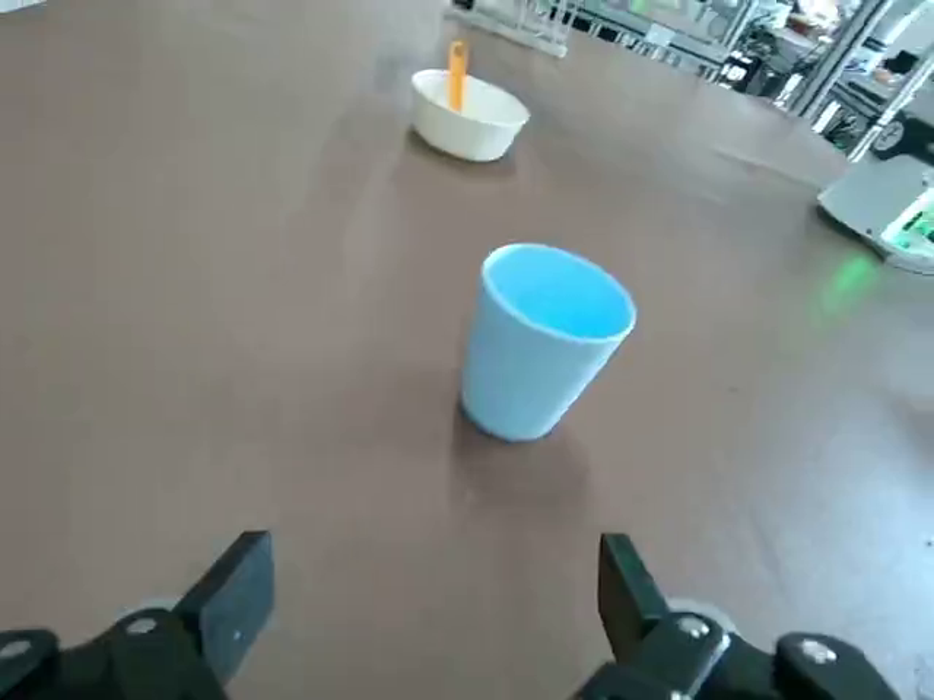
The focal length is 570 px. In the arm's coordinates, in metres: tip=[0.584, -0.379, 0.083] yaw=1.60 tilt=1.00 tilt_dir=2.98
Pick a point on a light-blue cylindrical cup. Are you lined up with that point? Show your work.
Light-blue cylindrical cup: at (533, 365)
Where the gripper would land if lowered straight down: (383, 658)
Error right in the image ≈ 0.044 m
Error up in the image ≈ 0.109 m
Image right, in the arm's axes = (cos(yaw), sin(yaw)) = (cos(1.60), sin(1.60)) = (-0.029, 1.000)
Image up, in the arm's axes = (-sin(yaw), cos(yaw)) = (-1.000, -0.029)
Move = error right * image right + error up * image up = 0.044 * (-0.029, 1.000) + 0.109 * (-1.000, -0.029) = (-0.110, 0.041) m
Goal = tip + move = (0.584, -0.379) + (-0.110, 0.041) = (0.474, -0.338) m
Distance to move = sqrt((-0.110)^2 + 0.041^2) = 0.117 m
Lined up (within 0.02 m)? 0.117 >= 0.02, so no
